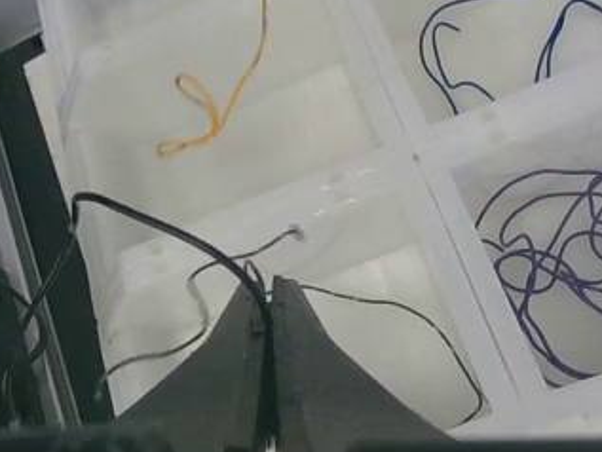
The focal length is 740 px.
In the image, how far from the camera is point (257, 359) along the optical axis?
3.98 inches

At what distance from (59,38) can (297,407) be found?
41.0 centimetres

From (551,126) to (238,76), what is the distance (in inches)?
7.12

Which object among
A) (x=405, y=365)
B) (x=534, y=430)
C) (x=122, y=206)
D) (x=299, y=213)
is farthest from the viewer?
(x=122, y=206)

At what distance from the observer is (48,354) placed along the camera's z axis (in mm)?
420

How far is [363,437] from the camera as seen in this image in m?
0.076

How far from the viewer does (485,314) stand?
29.5cm

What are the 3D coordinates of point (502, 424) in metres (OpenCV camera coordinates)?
(0.074, 0.074, 0.279)

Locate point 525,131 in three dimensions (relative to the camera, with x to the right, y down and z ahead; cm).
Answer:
(9.5, -4.0, 31.7)

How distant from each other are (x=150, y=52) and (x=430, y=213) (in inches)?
6.76

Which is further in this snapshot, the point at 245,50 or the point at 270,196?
the point at 245,50

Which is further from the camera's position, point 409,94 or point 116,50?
point 116,50

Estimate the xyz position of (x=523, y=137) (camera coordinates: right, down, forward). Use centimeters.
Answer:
(9.4, -3.8, 31.7)

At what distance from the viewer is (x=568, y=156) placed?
13.56 inches

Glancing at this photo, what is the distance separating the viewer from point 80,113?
0.405m

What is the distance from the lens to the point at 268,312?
124 millimetres

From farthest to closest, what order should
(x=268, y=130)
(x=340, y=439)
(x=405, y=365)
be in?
(x=268, y=130) > (x=405, y=365) > (x=340, y=439)

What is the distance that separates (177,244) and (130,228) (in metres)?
0.080

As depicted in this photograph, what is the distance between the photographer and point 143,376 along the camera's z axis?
363 mm

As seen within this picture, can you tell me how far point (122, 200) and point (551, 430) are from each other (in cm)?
25.4

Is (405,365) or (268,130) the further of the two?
(268,130)

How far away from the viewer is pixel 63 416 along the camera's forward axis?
40.3cm

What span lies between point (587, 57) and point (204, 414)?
37.7cm
